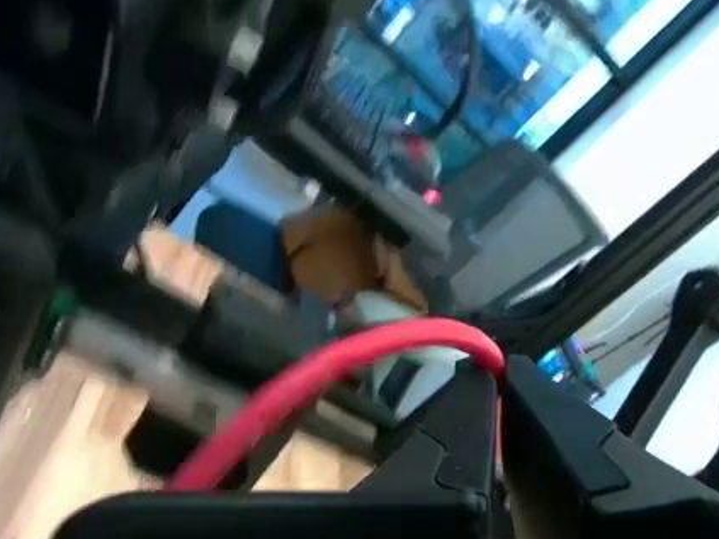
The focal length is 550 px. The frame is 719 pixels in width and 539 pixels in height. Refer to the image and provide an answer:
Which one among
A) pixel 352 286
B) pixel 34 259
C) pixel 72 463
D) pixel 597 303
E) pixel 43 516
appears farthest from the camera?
pixel 352 286

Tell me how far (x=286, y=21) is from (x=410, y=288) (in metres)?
1.045

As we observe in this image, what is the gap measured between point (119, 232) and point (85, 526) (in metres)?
0.124

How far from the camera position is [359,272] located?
4.091 feet

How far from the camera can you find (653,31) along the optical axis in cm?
304.8

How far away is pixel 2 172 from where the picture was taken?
0.127 m

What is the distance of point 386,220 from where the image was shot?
82.9cm

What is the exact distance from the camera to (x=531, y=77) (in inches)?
128.82

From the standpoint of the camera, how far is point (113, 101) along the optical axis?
4.99 inches

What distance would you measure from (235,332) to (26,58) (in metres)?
0.069

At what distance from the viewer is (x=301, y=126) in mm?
776

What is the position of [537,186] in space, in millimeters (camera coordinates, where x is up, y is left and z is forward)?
(191, -409, 1222)

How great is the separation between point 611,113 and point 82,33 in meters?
3.427

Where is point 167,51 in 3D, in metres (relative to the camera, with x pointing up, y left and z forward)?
(0.045, 0.040, 0.122)

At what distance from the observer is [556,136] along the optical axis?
11.028ft

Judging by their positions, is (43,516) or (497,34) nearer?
(43,516)

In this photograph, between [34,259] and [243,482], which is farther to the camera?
[243,482]

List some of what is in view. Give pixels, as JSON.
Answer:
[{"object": "red cord", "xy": [330, 378]}]
